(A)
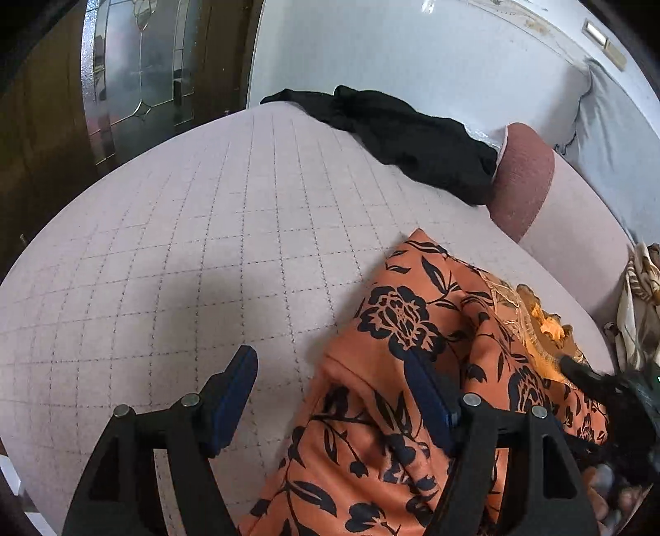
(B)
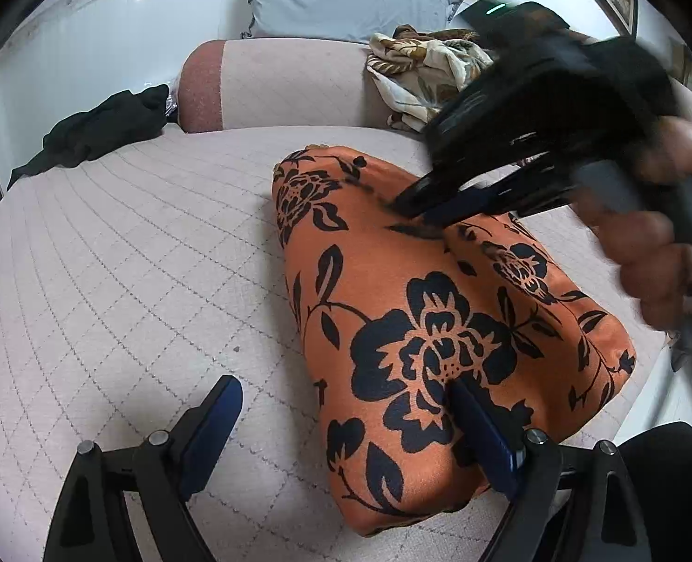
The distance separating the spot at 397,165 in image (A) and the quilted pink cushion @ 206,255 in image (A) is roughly 0.318 meters.
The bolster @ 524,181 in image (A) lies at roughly 0.354 meters from the camera.
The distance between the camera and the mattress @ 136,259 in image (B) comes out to 0.208 meters.
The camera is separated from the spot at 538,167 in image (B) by 0.130 meters.
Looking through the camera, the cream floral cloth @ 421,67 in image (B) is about 0.490 meters away.
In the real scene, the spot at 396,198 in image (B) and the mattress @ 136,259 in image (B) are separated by 0.226 meters, point to point.
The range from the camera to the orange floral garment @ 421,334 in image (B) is 0.117 meters.
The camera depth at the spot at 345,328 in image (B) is 0.121 meters.
